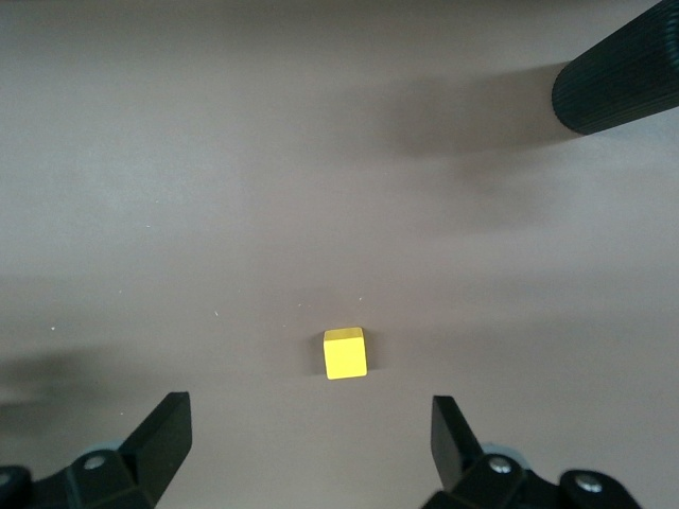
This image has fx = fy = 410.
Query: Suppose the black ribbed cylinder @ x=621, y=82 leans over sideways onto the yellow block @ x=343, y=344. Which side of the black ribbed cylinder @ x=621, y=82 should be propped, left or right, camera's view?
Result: left
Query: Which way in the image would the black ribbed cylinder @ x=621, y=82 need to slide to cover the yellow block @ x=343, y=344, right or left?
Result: left
